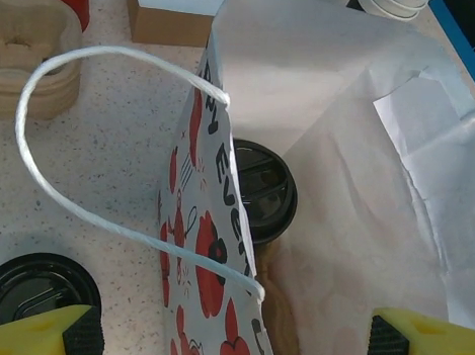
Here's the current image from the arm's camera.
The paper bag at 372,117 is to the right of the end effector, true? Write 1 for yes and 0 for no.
1
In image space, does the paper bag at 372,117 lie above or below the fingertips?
Above.
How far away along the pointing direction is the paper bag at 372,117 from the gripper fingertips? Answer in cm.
18.6 cm.
